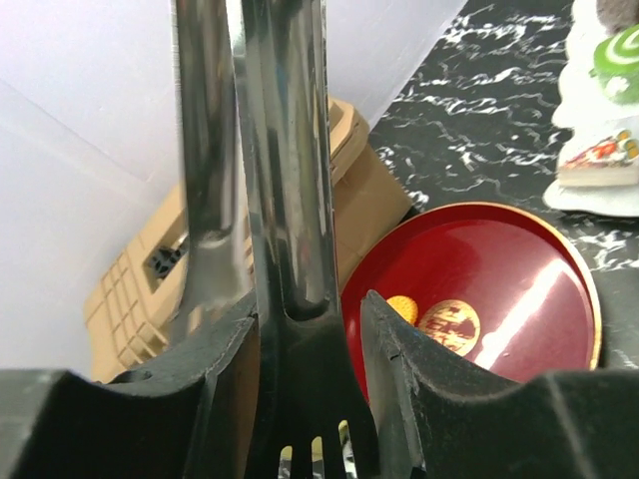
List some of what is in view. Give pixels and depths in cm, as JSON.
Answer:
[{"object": "round dark-red tray", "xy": [505, 279], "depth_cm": 46.1}]

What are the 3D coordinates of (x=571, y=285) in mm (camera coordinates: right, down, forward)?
(245, 45, 415)

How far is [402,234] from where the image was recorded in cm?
56.7

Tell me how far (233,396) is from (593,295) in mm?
393

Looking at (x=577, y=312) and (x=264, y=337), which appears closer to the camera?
(x=264, y=337)

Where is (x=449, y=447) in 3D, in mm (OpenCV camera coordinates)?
(16, 26, 53)

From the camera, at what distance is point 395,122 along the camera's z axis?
28.05 inches

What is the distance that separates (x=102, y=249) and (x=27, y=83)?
0.24m

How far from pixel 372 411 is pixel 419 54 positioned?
2.455ft

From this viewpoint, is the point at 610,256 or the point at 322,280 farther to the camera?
the point at 610,256

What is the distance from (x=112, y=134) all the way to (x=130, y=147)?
0.03 m

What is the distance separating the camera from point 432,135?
2.111ft

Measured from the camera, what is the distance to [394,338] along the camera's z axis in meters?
0.10

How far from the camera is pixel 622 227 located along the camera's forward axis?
0.41m

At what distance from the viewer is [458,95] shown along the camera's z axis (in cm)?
64.8

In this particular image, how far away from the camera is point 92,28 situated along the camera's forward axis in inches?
21.52

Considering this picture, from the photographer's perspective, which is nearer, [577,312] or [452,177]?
[577,312]

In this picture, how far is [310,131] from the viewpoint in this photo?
105mm
